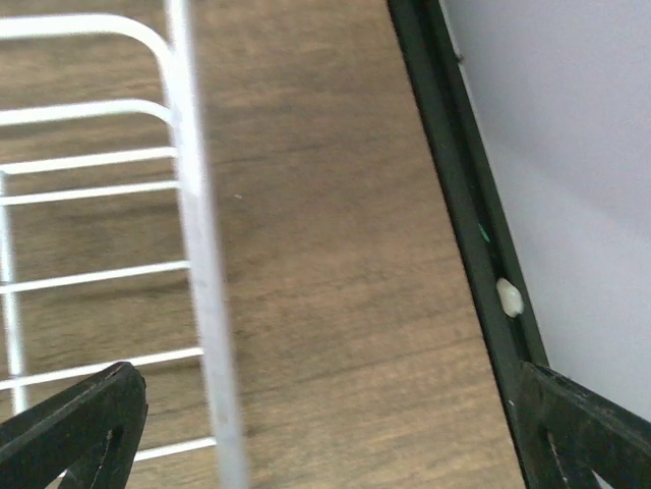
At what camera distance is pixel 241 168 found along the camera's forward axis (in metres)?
0.172

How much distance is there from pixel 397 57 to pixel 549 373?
0.516 ft

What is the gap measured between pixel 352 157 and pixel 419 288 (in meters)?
0.066

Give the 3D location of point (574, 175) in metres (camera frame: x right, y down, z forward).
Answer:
(0.113, -0.031, 0.177)

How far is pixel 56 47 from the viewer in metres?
0.167

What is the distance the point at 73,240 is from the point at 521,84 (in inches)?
8.53

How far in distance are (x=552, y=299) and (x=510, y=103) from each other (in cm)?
10.5

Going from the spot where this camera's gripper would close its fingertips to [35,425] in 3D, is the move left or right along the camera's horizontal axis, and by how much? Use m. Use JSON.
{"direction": "left", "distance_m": 0.048}

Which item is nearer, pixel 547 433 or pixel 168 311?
pixel 547 433

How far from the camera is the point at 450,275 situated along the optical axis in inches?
7.06

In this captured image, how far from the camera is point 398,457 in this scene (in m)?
0.166

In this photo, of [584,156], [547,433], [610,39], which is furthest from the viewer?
[584,156]

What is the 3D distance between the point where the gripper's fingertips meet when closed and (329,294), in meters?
0.076

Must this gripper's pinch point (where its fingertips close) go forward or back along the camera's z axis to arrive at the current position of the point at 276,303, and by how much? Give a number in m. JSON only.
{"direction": "forward", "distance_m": 0.072}

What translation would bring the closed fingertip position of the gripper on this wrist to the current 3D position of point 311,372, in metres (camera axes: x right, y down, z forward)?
(-0.007, 0.019, 0.070)

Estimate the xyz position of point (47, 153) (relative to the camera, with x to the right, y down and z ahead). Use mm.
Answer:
(-113, -37, 161)

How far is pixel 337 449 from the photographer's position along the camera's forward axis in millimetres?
163

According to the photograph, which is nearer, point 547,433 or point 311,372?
point 547,433

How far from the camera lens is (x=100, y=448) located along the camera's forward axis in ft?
0.265

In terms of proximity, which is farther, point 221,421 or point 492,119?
point 492,119

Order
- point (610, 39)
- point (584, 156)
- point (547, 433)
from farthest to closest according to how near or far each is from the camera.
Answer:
1. point (584, 156)
2. point (610, 39)
3. point (547, 433)

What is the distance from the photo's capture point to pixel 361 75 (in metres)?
0.185

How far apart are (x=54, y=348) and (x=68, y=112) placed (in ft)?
0.317

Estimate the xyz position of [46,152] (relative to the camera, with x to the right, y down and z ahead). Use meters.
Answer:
(-0.114, -0.038, 0.161)

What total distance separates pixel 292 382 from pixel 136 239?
0.285ft

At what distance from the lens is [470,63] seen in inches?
9.05

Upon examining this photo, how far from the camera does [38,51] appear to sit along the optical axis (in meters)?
0.166
